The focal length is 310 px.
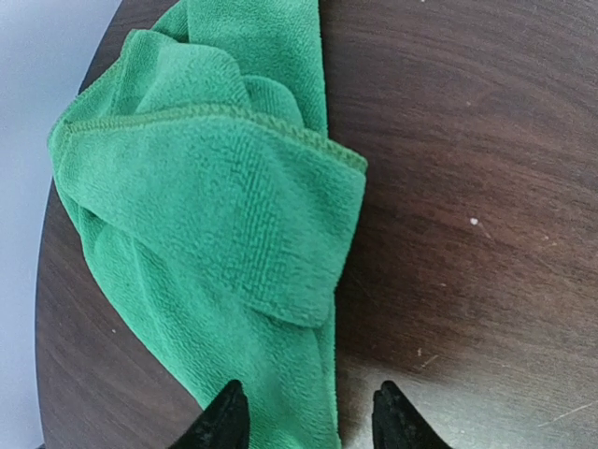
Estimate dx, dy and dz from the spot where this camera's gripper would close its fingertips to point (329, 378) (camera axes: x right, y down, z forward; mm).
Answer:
(7, -3, 7)

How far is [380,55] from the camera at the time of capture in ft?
0.41

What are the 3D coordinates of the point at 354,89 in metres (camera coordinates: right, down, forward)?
(0.021, -0.063, 0.126)

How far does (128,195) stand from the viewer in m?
0.10

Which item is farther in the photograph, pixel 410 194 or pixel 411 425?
pixel 410 194

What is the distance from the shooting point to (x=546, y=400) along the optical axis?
97 millimetres

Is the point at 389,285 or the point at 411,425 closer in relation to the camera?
the point at 411,425

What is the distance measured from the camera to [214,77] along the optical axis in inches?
3.59

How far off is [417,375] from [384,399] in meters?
0.04

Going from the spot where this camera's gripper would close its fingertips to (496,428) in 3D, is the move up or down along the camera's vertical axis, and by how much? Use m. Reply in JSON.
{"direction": "down", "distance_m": 0.032}

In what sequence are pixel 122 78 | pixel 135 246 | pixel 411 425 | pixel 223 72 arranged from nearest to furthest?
pixel 411 425
pixel 223 72
pixel 135 246
pixel 122 78

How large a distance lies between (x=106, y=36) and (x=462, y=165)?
269 mm

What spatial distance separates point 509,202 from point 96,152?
182 millimetres

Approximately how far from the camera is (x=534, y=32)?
10.2 centimetres

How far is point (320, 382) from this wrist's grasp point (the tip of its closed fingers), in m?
0.006

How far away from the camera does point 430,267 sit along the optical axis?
116 mm

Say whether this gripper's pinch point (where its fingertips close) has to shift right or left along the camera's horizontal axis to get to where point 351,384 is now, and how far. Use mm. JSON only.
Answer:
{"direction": "right", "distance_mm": 18}

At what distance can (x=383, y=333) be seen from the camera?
12.0 cm

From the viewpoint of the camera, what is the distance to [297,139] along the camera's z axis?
0.294 ft

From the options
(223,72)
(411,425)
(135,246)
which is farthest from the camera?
(135,246)

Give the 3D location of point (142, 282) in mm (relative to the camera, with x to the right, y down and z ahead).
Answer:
(-68, 20, 117)

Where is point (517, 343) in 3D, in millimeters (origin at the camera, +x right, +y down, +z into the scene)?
(86, 45, 103)

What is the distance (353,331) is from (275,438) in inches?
2.08

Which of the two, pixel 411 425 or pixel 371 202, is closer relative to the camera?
pixel 411 425

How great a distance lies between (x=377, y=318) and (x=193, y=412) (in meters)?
0.11

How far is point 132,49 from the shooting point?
13.9 centimetres
